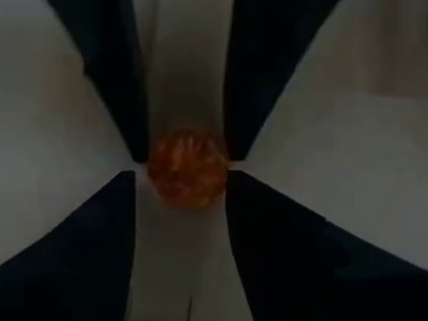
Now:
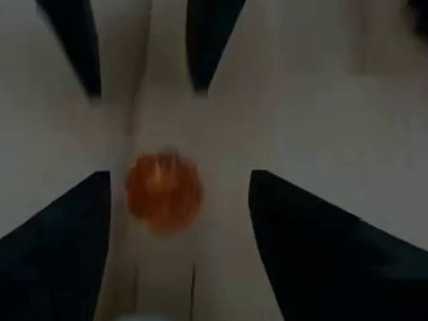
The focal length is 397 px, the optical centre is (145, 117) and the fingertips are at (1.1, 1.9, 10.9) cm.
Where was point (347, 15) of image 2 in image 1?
[375, 23]
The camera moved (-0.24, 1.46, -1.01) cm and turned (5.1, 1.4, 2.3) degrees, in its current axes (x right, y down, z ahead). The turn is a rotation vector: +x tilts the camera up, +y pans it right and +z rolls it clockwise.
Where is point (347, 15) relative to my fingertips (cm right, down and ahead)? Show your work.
Same point in image 1: (375, 23)
Lens distortion: small
Corrected for the turn = (375, 23) rotated by (-5.1, -1.4, -2.3) degrees = (355, 52)
Shift in y = 52 - 15 = 37 px
Pixels from centre = 52 - 117 = -65 px
Depth = (focal length * move down - pixels from centre * move ahead) / shift = (397 * 1.46 - (-65) * (-1.01)) / 37 = (579.62 - 65.65) / 37 = 513.97 / 37 = 13.9 cm
Right of the camera = (x - centre x) * depth / focal length = (347 - 145) * 13.9 / 397 = 7.1 cm
Down from the camera = (y - centre y) * depth / focal length = (15 - 117) * 13.9 / 397 = -3.6 cm
Offset = (right, down, depth) - fingertips = (7.1, -3.6, 13.9) - (1.1, 1.9, 10.9) = (6.0, -5.5, 3.0) cm
Between the fingers? no
